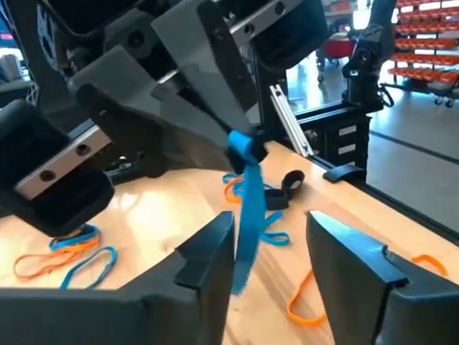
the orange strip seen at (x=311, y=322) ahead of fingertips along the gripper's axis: 9 centimeters
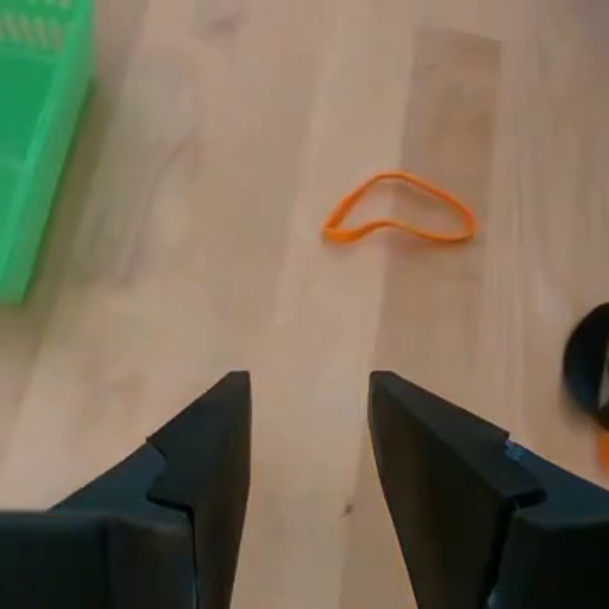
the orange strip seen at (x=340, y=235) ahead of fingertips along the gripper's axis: 16 centimeters
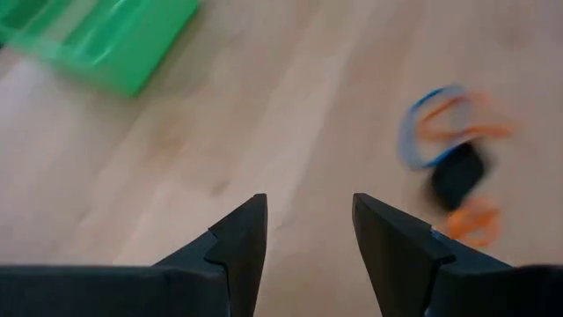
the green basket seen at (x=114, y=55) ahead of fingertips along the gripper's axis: 11 centimeters
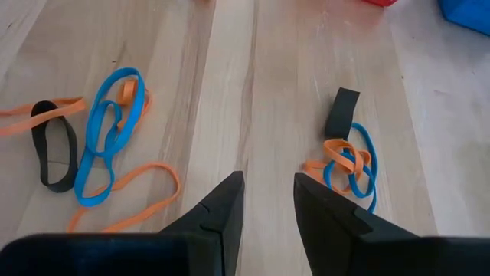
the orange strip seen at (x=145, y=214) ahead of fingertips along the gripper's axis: 4 centimeters
